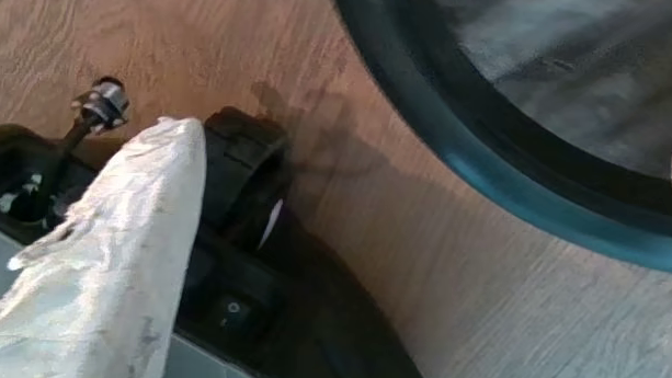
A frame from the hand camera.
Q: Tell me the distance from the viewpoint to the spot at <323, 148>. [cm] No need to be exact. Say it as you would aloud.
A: Sixty centimetres
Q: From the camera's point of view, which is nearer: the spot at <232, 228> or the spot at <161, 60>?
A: The spot at <232, 228>
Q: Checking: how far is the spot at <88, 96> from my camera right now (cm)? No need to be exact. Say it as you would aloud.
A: Forty-seven centimetres
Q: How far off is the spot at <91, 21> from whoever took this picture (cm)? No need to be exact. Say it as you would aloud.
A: Sixty-two centimetres
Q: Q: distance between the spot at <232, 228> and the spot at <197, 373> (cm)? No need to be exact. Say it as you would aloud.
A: Thirteen centimetres
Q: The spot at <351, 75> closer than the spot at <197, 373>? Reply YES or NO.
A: NO
